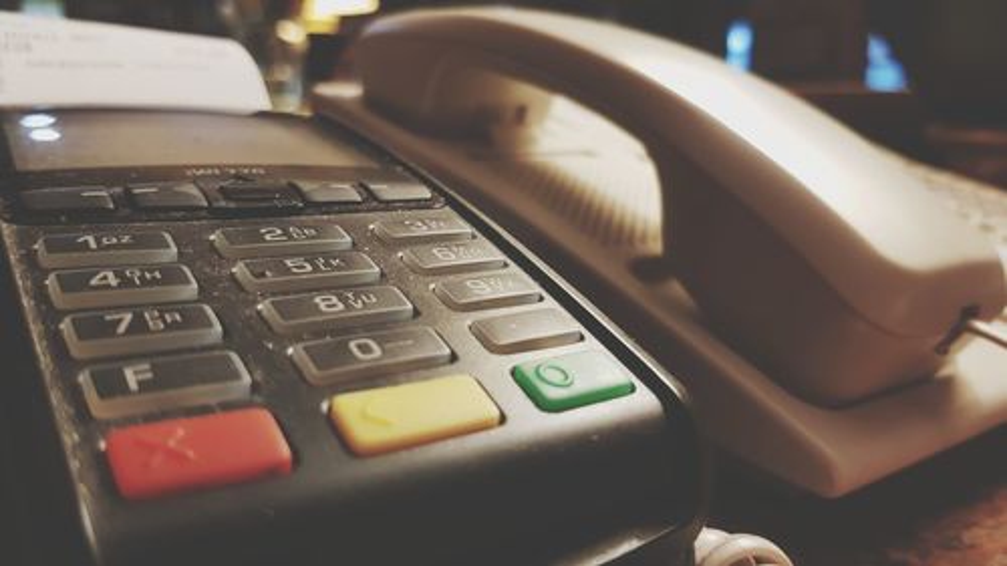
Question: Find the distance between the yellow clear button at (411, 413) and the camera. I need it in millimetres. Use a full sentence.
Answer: From the lens, the yellow clear button at (411, 413) is about 125 mm away.

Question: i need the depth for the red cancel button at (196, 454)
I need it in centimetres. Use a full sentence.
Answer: The camera is separated from the red cancel button at (196, 454) by 11.4 cm.

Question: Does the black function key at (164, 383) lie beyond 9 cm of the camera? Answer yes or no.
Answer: yes

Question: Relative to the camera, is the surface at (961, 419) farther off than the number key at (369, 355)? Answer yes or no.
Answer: yes

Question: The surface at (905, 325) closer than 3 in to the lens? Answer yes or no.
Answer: no

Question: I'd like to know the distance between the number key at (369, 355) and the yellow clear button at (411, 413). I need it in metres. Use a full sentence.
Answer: Between the number key at (369, 355) and the yellow clear button at (411, 413), the distance is 0.009 m.

